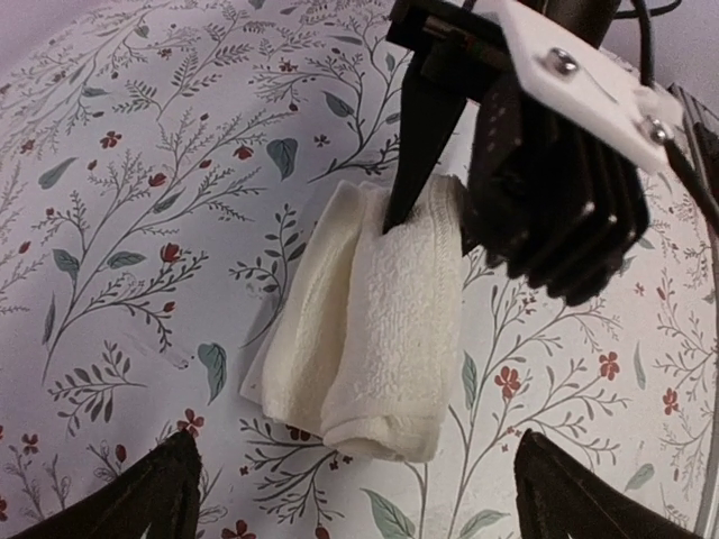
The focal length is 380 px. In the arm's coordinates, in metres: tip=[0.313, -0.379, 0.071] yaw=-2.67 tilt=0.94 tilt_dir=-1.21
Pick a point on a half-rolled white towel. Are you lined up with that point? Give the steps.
Half-rolled white towel: pixel (388, 398)
Spot straight below the gripper: (343, 456)
Gap right in the picture ≈ 0.012 m
Gap up in the picture ≈ 0.020 m
Picture right, in the arm's axes = (cos(yaw), sin(yaw)) = (cos(-2.67), sin(-2.67)) = (-0.891, -0.454)
Picture up, in the arm's axes = (-sin(yaw), cos(yaw)) = (0.454, -0.891)
Move = gap right × picture right + gap up × picture up = 0.012 × (-0.891, -0.454) + 0.020 × (0.454, -0.891) = (-0.002, -0.023) m
Target = tip + move = (0.313, -0.379) + (-0.002, -0.023) = (0.311, -0.402) m
Length of the move = √((-0.002)² + (-0.023)²) = 0.023 m
Lined up (within 0.02 m)? 0.023 ≥ 0.02, so no
